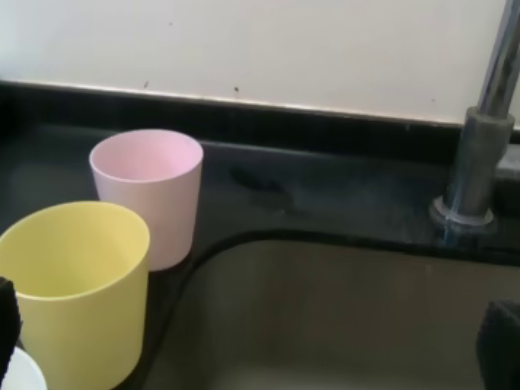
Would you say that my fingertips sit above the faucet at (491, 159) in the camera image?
no
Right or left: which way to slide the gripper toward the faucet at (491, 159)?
right
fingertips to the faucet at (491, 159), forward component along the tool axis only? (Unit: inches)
10.5 in
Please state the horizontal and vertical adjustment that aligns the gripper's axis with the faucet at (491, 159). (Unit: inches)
7.5 in to the right and 4.5 in down
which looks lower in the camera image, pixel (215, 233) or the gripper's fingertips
the gripper's fingertips
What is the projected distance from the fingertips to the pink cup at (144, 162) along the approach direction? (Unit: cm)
24.0 cm
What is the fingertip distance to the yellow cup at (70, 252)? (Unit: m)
0.205 m
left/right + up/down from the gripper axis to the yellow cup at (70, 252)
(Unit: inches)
4.1 in to the left and 4.2 in down
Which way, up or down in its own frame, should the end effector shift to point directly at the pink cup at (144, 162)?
down
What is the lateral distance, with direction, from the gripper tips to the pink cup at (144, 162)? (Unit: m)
0.082 m to the left
